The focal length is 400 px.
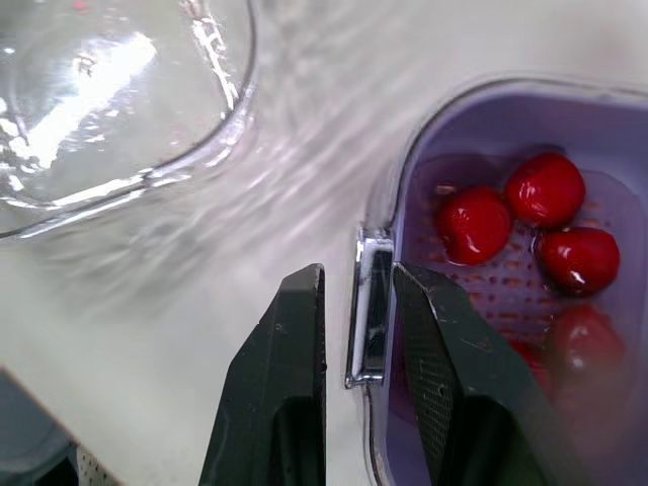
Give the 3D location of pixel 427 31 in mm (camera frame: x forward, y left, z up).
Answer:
(187, -48, 99)

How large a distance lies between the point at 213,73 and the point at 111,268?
0.102 meters

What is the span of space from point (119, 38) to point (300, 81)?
0.084 m

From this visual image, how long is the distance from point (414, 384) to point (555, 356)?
0.392ft

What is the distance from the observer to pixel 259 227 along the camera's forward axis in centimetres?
18.7

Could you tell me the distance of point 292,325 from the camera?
0.235 feet

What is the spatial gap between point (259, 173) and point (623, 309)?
0.175 meters

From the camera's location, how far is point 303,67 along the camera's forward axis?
179mm

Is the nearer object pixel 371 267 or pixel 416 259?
pixel 371 267

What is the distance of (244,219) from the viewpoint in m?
0.186

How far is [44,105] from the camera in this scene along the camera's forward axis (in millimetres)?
178

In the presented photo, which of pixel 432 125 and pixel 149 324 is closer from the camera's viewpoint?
pixel 432 125

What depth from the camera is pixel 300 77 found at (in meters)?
0.179

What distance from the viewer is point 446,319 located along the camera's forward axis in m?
0.070

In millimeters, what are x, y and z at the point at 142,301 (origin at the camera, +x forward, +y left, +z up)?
(185, 86, -27)

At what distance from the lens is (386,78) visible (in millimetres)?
186

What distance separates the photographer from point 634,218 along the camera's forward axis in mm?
173

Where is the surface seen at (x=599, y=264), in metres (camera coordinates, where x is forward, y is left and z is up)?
(0.159, -0.110, -0.009)

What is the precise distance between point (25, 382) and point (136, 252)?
80mm

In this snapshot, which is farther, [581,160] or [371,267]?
[581,160]

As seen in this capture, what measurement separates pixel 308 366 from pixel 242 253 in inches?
5.13
